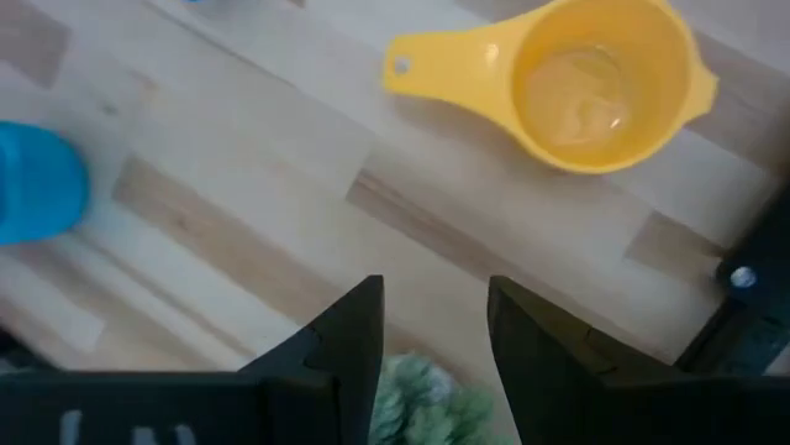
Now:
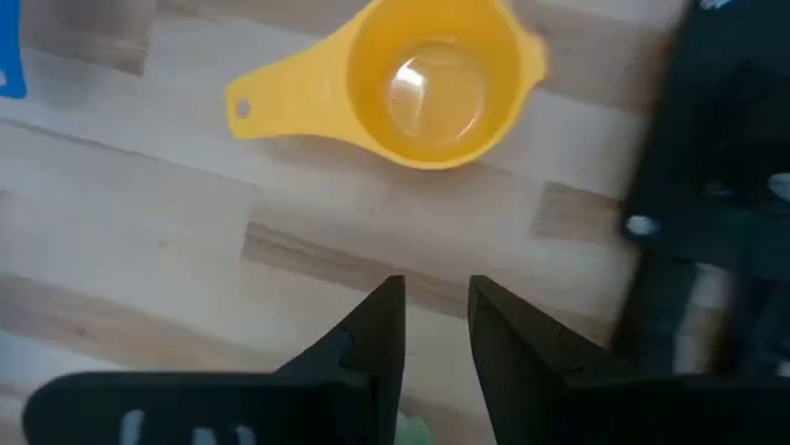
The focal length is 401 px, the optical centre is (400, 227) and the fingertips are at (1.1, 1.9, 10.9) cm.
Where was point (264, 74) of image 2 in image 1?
[433, 40]
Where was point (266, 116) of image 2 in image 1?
[421, 78]
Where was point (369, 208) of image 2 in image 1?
[479, 186]
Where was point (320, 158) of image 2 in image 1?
[446, 128]
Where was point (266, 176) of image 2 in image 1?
[390, 130]
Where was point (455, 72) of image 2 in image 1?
[602, 83]
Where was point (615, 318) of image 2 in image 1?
[683, 357]
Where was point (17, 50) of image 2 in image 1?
out of view
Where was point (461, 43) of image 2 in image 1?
[620, 59]
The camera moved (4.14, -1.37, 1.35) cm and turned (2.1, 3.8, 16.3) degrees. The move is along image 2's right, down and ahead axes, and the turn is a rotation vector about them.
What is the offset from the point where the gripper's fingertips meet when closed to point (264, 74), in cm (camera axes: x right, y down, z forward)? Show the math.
Same point in image 1: (433, 40)
Lens distortion: small
With the camera's turn undone = (433, 40) rotated by (-2.1, -3.8, -16.3) degrees = (355, 59)
Disparity in x = 355 - 264 = 91 px
Pixels from centre = 355 - 400 = -45 px
Depth = (focal length · move right - pixels from centre · move ahead) / disparity = (401 · 4.14 - (-45) · 1.35) / 91 = (1660.14 - (-60.75)) / 91 = 1720.89 / 91 = 18.9 cm
Right of the camera = (x - centre x) · depth / focal length = (264 - 400) · 18.9 / 401 = -6.4 cm
Down from the camera = (y - centre y) · depth / focal length = (74 - 227) · 18.9 / 401 = -7.2 cm
Offset = (right, down, depth) - fingertips = (-6.4, -7.2, 18.9) - (1.1, 1.9, 10.9) = (-7.5, -9.1, 8.0) cm
Between the fingers? no
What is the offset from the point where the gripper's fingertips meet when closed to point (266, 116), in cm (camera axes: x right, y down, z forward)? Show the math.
Same point in image 1: (421, 78)
Lens distortion: small
With the camera's turn undone = (421, 78) rotated by (-2.1, -3.8, -16.3) degrees = (355, 98)
Disparity in x = 355 - 266 = 89 px
Pixels from centre = 355 - 400 = -45 px
Depth = (focal length · move right - pixels from centre · move ahead) / disparity = (401 · 4.14 - (-45) · 1.35) / 89 = (1660.14 - (-60.75)) / 89 = 1720.89 / 89 = 19.3 cm
Right of the camera = (x - centre x) · depth / focal length = (266 - 400) · 19.3 / 401 = -6.4 cm
Down from the camera = (y - centre y) · depth / focal length = (116 - 227) · 19.3 / 401 = -5.3 cm
Offset = (right, down, depth) - fingertips = (-6.4, -5.3, 19.3) - (1.1, 1.9, 10.9) = (-7.5, -7.2, 8.4) cm
Between the fingers? no
